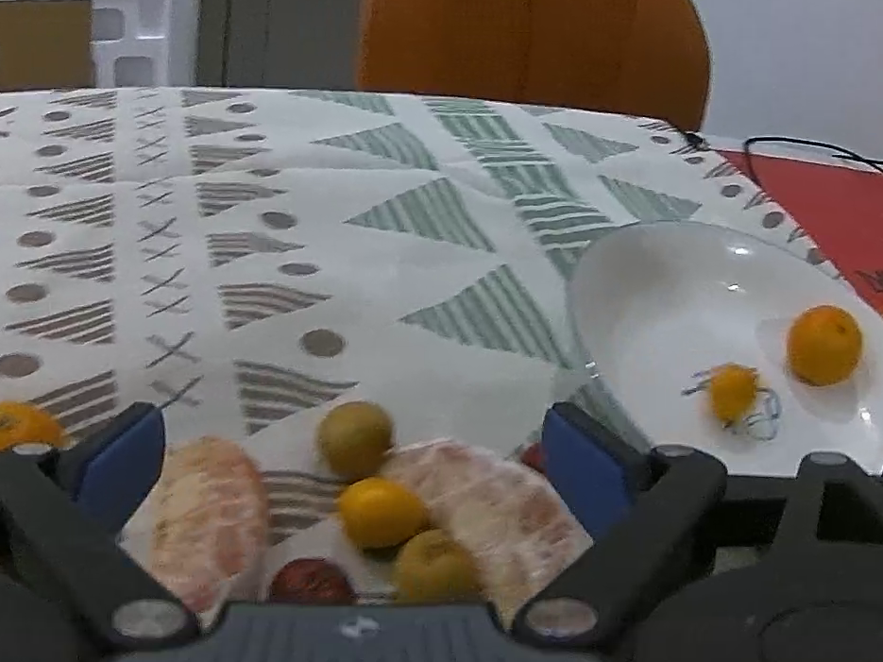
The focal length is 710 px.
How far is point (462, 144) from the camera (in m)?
0.460
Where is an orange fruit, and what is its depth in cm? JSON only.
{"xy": [823, 338], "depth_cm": 28.8}
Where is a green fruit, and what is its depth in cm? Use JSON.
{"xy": [355, 435], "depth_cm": 23.4}
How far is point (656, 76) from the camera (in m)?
0.800
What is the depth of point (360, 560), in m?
0.213
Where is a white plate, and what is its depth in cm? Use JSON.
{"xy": [665, 299], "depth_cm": 33.3}
